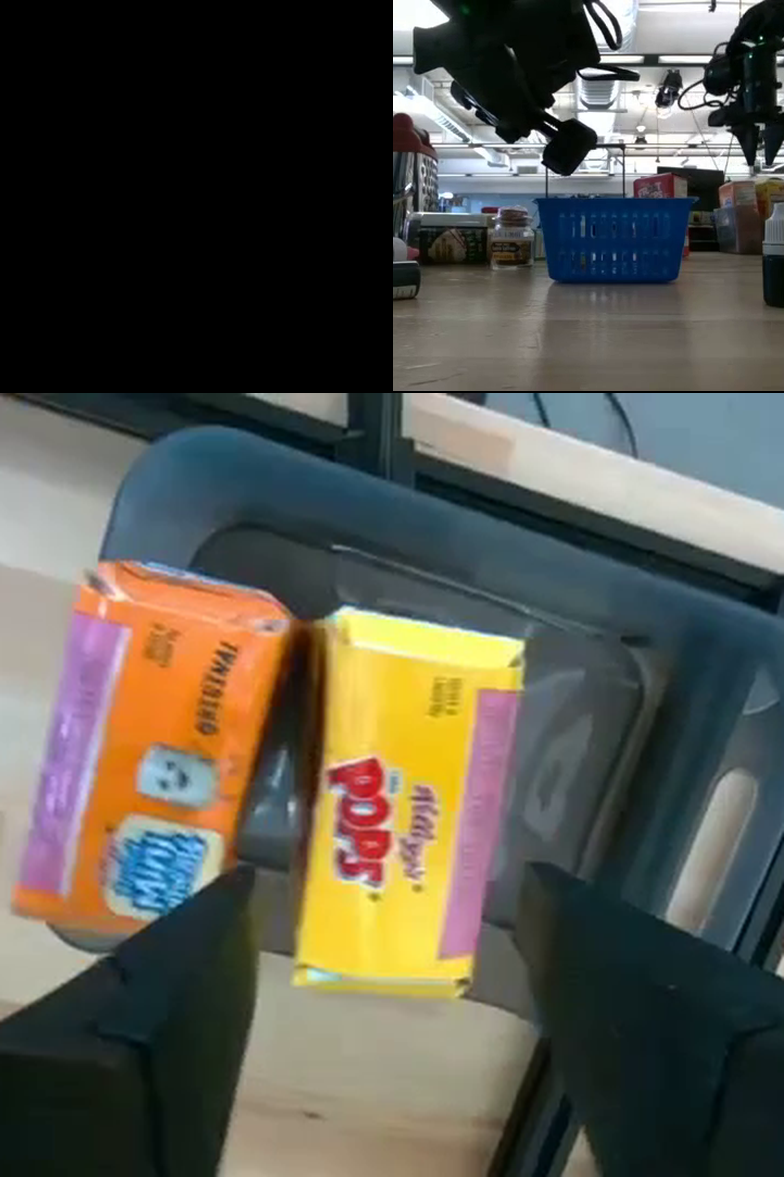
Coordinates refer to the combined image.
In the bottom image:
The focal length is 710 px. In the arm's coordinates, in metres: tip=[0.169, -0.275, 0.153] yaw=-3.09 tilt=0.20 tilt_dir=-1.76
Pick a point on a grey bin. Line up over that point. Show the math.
Grey bin: at (713, 679)
Where the gripper would land: (384, 844)
Offset right in the picture ~ 0.132 m
Offset up in the picture ~ 0.029 m
Picture right, in the arm's axes = (cos(yaw), sin(yaw)) = (cos(-3.09), sin(-3.09)) = (-0.999, -0.052)
Picture up, in the arm's axes = (-sin(yaw), cos(yaw)) = (0.052, -0.999)
Move = offset right * picture right + offset up * picture up = 0.132 * (-0.999, -0.052) + 0.029 * (0.052, -0.999) = (-0.130, -0.036) m
Target = tip + move = (0.169, -0.275) + (-0.130, -0.036) = (0.039, -0.311) m
Distance to move = sqrt((-0.130)**2 + (-0.036)**2) = 0.135 m
Lined up to begin with (within 0.02 m)? 0.135 >= 0.02, so no
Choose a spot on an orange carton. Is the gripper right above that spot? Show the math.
Orange carton: at (142, 746)
Where the gripper would land: (384, 844)
Offset right in the picture ~ -0.046 m
Offset up in the picture ~ 0.020 m
Picture right, in the arm's axes = (cos(yaw), sin(yaw)) = (cos(-3.09), sin(-3.09)) = (-0.999, -0.052)
Picture up, in the arm's axes = (-sin(yaw), cos(yaw)) = (0.052, -0.999)
Move = offset right * picture right + offset up * picture up = -0.046 * (-0.999, -0.052) + 0.020 * (0.052, -0.999) = (0.047, -0.018) m
Target = tip + move = (0.169, -0.275) + (0.047, -0.018) = (0.216, -0.293) m
Distance to move = sqrt(0.047**2 + (-0.018)**2) = 0.050 m
Lined up (within 0.02 m)? 0.050 >= 0.02, so no
